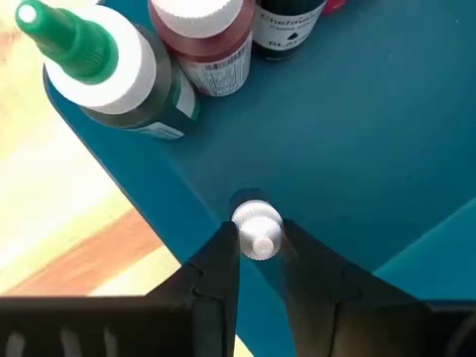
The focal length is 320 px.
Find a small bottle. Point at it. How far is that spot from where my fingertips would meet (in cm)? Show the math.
Where the fingertips would meet: at (261, 237), depth ≈ 11.0 cm
Small bottle: at (112, 70), depth ≈ 8.3 cm
Forward = object depth - fingertip depth = 8.3 - 11.0 = -2.7 cm
Right of the fingertips ≈ -4.1 cm
Down from the fingertips ≈ -4.8 cm
Straight-line distance = sqrt(forward^2 + right^2 + down^2) = sqrt((-2.7)^2 + (-4.1)^2 + (-4.8)^2) = 6.9 cm
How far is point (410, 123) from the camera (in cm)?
17.7
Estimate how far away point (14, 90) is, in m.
0.182
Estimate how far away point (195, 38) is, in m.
0.095
